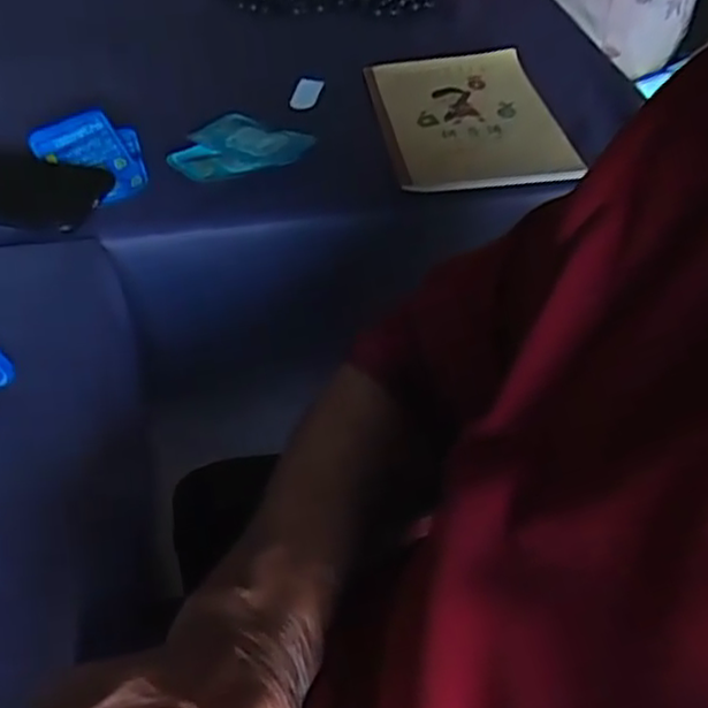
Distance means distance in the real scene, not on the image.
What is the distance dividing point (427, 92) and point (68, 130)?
310mm

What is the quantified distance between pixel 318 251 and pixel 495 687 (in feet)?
1.394

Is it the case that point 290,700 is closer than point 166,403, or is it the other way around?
point 290,700

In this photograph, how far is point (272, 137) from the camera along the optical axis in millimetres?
635

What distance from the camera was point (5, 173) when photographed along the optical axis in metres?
0.605

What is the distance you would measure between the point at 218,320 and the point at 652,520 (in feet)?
1.507

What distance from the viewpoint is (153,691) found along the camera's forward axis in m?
0.212

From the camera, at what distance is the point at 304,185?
1.937 ft

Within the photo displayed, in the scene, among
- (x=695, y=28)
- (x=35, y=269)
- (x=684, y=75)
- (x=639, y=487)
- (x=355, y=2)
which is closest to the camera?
(x=639, y=487)

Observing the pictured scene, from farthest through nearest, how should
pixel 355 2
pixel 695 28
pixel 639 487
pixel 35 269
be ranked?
pixel 695 28 → pixel 355 2 → pixel 35 269 → pixel 639 487

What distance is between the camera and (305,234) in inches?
22.68

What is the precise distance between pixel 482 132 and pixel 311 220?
18.2cm

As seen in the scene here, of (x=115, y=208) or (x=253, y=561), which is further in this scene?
(x=115, y=208)

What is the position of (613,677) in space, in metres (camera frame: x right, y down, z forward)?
(0.061, 0.077, 0.187)

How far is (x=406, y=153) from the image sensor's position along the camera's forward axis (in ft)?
2.037

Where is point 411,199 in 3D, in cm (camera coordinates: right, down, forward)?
(4.3, -11.6, 58.2)

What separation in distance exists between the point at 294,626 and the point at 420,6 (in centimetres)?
73.2

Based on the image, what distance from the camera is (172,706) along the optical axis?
0.209m

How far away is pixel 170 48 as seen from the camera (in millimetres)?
879

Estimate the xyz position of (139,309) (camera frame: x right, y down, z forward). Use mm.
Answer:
(-160, -34, 582)

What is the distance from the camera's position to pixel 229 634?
0.268 metres

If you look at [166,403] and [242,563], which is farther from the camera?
[166,403]

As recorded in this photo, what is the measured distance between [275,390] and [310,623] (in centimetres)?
40.8
